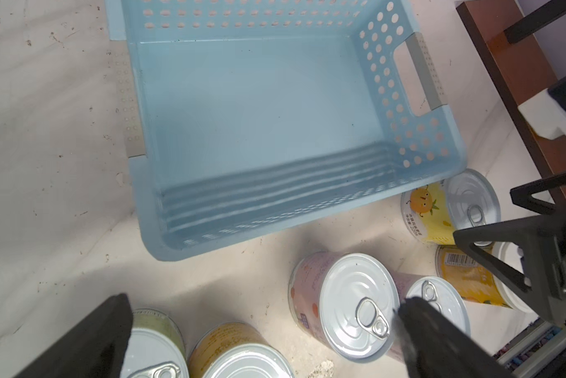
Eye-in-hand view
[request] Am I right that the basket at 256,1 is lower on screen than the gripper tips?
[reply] No
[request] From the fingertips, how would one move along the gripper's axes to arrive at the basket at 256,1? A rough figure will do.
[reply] Left: 1 centimeter, up: 9 centimeters, forward: 25 centimeters
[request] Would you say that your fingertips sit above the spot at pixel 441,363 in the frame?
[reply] Yes
